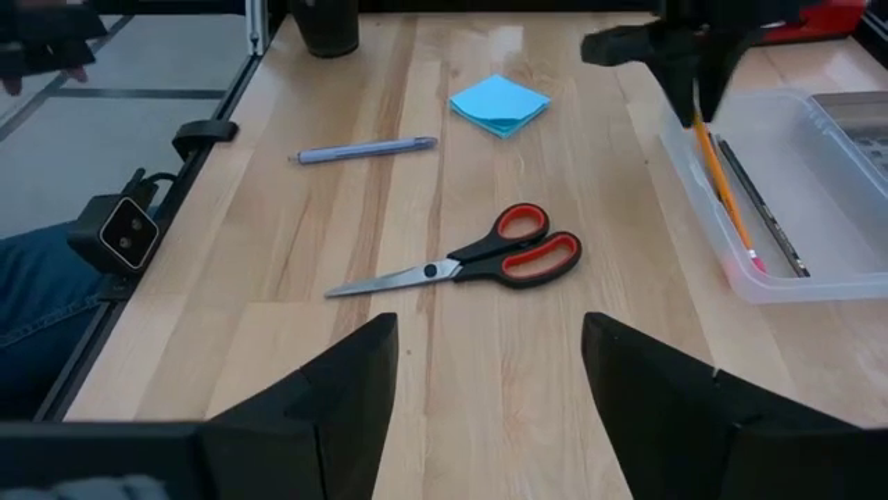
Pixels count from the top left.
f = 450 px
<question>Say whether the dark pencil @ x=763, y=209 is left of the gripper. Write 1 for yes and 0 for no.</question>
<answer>0</answer>
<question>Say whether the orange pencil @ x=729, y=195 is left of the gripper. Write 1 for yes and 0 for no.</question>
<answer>0</answer>
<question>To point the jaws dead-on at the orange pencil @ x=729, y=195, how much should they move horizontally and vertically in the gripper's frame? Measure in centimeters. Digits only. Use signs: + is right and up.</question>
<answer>[21.9, -2.8]</answer>
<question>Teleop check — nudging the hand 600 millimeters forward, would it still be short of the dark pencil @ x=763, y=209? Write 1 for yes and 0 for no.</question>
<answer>0</answer>
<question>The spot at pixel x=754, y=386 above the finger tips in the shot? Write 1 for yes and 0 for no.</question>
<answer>0</answer>
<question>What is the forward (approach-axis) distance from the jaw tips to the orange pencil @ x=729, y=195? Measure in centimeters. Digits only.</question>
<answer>26.1</answer>
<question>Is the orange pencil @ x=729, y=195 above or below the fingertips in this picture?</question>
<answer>above</answer>
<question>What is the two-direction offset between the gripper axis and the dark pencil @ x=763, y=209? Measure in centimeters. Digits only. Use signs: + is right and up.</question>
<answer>[25.0, -3.9]</answer>
